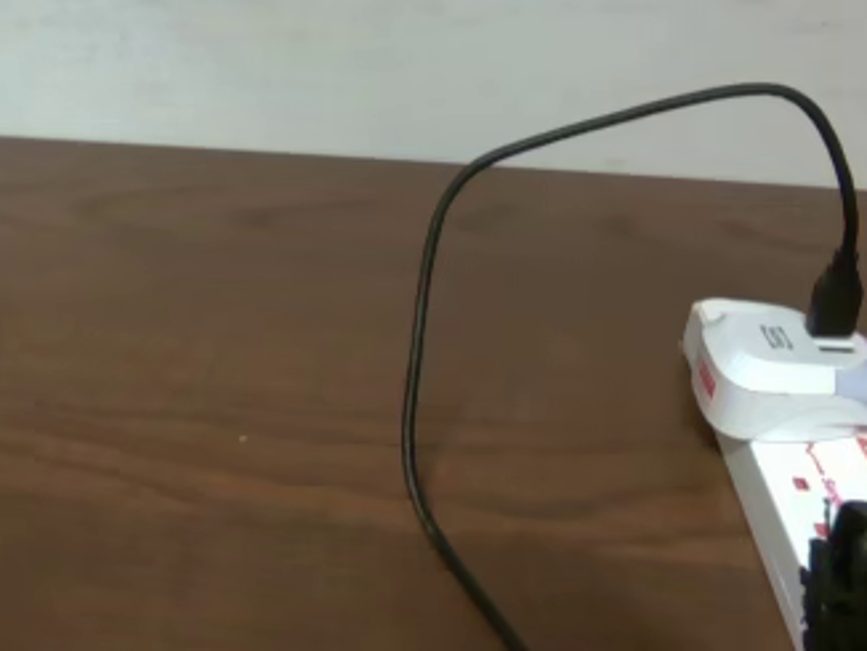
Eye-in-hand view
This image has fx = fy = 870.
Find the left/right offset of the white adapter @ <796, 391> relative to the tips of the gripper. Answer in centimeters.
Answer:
right by 16.2
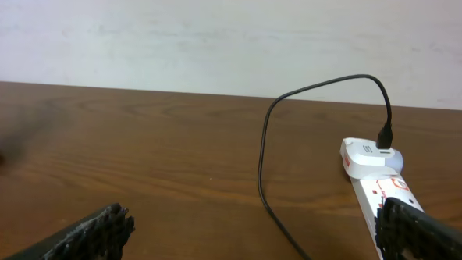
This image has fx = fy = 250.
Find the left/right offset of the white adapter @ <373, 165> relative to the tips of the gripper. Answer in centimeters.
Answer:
right by 16.2
